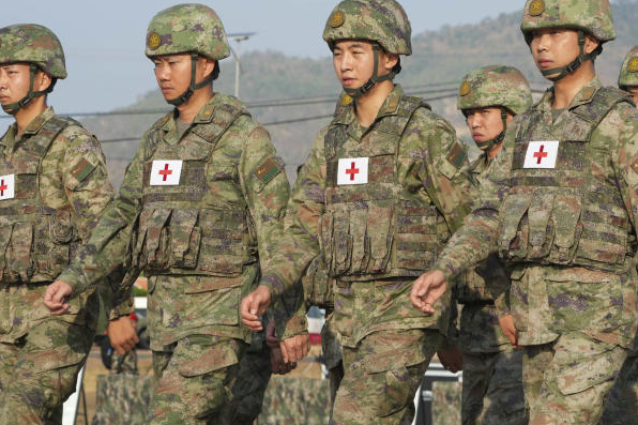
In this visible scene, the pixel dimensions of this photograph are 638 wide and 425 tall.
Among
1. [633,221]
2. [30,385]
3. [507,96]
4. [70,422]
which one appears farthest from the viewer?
[70,422]

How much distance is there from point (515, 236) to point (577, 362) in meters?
0.84

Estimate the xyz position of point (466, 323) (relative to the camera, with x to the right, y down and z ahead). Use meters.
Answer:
(0.99, 0.75, 19.32)

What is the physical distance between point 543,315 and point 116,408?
25688 mm

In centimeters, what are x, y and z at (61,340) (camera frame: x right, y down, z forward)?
(-155, 77, 1728)

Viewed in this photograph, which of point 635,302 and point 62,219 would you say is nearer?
point 635,302

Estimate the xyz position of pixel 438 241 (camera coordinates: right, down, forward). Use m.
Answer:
(0.66, 0.16, 15.84)

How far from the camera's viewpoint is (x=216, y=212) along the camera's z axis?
53.5 ft

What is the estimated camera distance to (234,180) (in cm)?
1651

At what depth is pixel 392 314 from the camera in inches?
601

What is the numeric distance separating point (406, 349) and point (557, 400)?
152 cm

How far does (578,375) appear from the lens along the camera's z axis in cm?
1380

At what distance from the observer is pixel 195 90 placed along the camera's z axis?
17.0 metres

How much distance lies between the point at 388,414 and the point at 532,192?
1.40 m

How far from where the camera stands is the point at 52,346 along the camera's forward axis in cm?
1719

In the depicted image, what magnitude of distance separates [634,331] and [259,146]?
9.76 ft

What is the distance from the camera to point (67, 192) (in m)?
17.8

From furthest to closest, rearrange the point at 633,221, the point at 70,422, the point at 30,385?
the point at 70,422, the point at 30,385, the point at 633,221

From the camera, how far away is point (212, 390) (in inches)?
618

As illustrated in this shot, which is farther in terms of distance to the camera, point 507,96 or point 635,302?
point 507,96

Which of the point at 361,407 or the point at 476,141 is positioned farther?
the point at 476,141

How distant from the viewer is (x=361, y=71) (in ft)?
52.6

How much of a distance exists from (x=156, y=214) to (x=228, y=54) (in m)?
1.29
